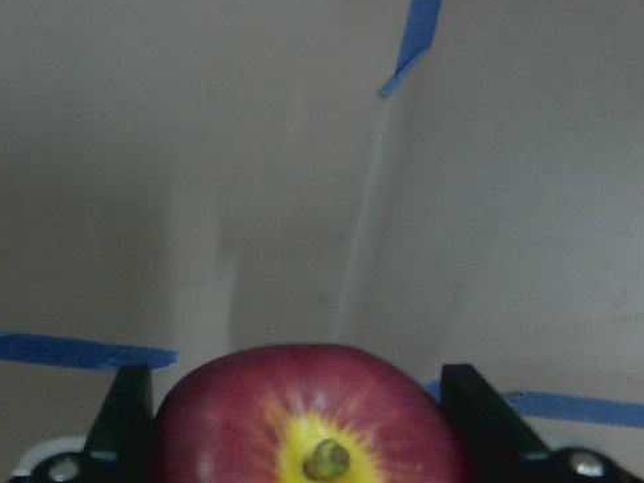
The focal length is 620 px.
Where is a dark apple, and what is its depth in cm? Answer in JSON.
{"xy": [301, 413], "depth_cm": 14.1}
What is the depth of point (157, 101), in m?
0.192
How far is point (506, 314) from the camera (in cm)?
21.7
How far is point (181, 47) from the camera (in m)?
0.190
